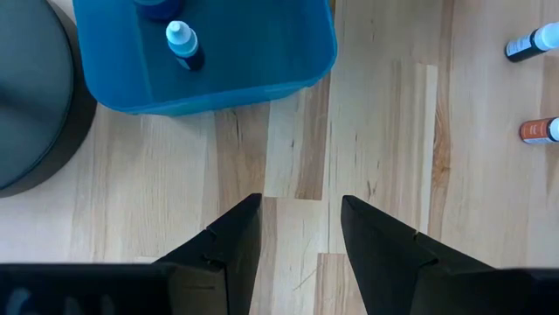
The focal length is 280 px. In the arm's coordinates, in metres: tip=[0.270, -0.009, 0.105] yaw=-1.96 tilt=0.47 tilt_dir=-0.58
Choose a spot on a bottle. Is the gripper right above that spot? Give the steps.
Bottle: at (540, 42)
Spot straight below the gripper: (282, 201)
Offset right in the picture ≈ 0.187 m
Offset up in the picture ≈ 0.116 m
Picture right, in the arm's axes = (cos(yaw), sin(yaw)) = (cos(-1.96), sin(-1.96)) = (-0.379, -0.925)
Picture up, in the arm's axes = (-sin(yaw), cos(yaw)) = (0.925, -0.379)
Move = offset right · picture right + offset up · picture up = 0.187 · (-0.379, -0.925) + 0.116 · (0.925, -0.379) = (0.036, -0.217) m
Goal = tip + move = (0.270, -0.009) + (0.036, -0.217) = (0.306, -0.226) m
Distance to move = √(0.036² + (-0.217)²) = 0.220 m
Lined up (within 0.02 m)? 0.220 ≥ 0.02, so no
